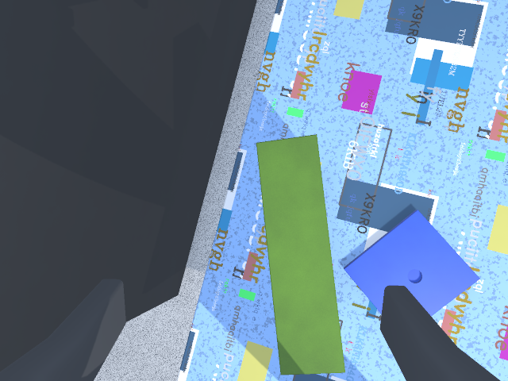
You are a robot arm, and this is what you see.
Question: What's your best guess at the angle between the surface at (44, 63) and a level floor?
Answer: Roughly 90 deg

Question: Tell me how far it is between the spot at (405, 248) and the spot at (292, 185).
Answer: Roughly 0.28 metres

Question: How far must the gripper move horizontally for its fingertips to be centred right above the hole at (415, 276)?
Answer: Roughly 0.15 metres

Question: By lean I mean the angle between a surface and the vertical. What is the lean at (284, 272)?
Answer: Roughly 90 deg

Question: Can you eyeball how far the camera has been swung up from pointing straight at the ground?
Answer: Roughly 11 deg

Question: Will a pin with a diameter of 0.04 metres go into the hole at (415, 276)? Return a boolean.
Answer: False

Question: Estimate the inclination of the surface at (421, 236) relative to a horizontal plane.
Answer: Roughly 0 deg

